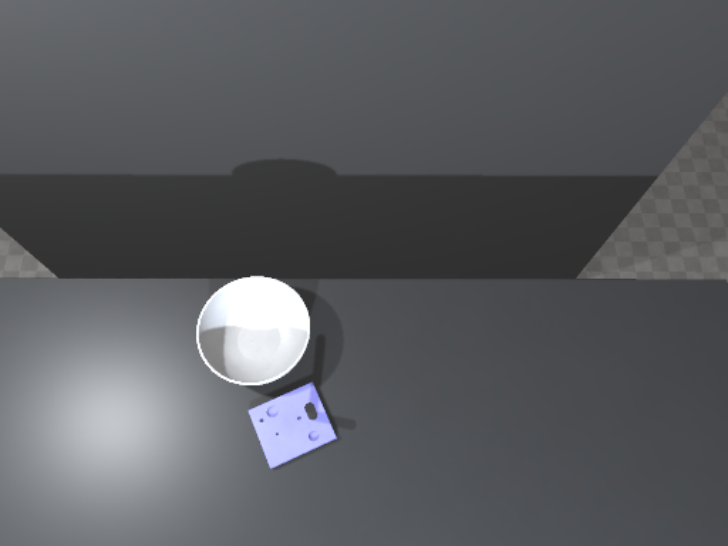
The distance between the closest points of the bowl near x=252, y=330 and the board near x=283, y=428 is 1.2 inches.
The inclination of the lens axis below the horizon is 67 deg.
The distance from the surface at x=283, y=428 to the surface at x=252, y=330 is 6.2 inches.
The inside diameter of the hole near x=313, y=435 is 0.6 inches.
